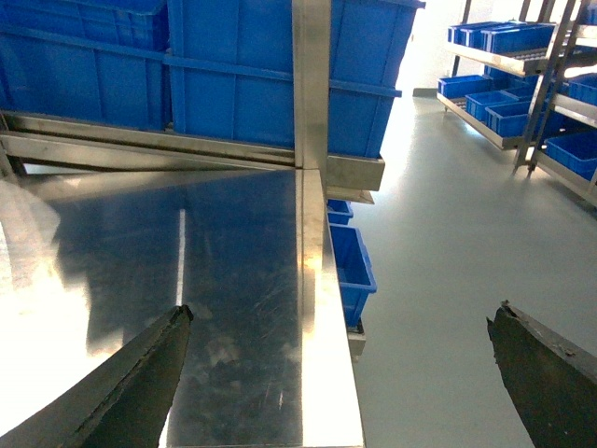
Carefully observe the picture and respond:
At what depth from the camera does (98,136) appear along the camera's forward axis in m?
0.758

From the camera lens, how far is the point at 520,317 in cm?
8.9

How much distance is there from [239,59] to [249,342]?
57.4 centimetres

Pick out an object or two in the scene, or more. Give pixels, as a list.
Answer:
- grey floor (448, 233)

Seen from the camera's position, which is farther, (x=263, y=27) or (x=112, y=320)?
(x=263, y=27)

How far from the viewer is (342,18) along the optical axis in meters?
0.685

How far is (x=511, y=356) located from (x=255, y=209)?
0.543 m

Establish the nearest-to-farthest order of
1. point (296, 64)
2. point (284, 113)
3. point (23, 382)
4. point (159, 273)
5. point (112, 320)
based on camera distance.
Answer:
point (23, 382) → point (112, 320) → point (159, 273) → point (296, 64) → point (284, 113)

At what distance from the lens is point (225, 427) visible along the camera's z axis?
29.2 centimetres

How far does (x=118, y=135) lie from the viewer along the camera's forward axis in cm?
75.8

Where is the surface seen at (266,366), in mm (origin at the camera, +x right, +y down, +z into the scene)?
(-34, 123, 342)

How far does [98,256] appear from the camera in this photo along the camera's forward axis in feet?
1.612

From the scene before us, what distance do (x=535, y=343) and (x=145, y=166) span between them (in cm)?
78.2

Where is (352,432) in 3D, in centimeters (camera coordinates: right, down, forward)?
(3.8, 15.6, 28.8)

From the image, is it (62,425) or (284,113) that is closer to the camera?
(62,425)

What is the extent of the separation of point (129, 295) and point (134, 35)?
0.592 metres

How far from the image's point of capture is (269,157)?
784mm

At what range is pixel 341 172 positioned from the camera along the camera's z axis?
81.3 centimetres
